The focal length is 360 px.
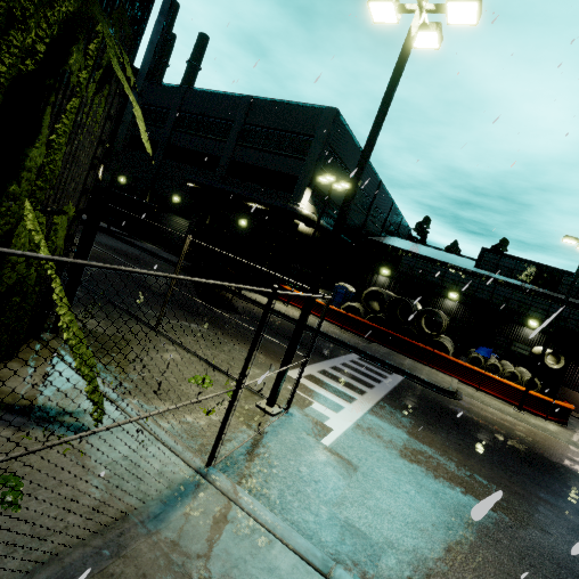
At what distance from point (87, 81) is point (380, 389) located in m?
13.8

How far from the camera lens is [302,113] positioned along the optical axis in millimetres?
28151

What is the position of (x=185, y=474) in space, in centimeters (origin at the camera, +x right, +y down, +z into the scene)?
(-153, 269, 540)

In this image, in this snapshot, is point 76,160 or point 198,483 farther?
point 76,160

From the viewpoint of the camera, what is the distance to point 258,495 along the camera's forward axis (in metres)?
5.82

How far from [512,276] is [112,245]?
107 ft

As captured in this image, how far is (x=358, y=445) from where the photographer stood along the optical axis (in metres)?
9.24

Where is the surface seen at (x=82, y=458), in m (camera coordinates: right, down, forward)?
(-2.78, 2.26, 4.92)

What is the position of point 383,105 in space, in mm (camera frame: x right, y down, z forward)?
(2135, -4200, 8194)

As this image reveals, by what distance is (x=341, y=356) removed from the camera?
18304 millimetres

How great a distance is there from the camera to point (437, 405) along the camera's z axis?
52.5 feet

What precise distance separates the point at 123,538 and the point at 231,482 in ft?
5.95

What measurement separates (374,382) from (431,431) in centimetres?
365

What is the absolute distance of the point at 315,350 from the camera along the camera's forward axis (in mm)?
17375

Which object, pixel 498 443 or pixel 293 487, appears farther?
pixel 498 443

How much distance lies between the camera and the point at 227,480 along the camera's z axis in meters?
5.60

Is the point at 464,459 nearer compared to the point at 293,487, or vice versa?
the point at 293,487

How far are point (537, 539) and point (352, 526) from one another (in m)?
4.88

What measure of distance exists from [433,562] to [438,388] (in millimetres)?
13506

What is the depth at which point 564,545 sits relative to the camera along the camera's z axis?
27.3ft

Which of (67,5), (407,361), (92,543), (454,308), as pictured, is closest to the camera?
(92,543)

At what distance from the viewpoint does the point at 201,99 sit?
1293 inches

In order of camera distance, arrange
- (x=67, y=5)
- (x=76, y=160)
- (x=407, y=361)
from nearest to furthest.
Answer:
(x=67, y=5) → (x=76, y=160) → (x=407, y=361)
